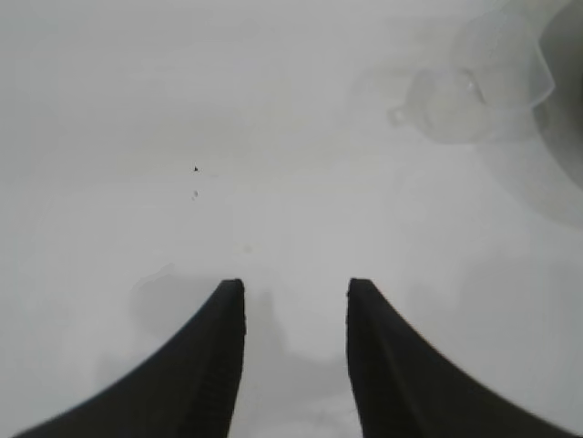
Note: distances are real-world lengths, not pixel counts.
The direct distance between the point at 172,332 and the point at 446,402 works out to 11.9 inches.
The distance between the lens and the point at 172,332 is 13.6 inches.
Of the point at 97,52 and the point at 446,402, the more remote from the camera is the point at 97,52.
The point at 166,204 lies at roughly 14.2 inches from the camera.
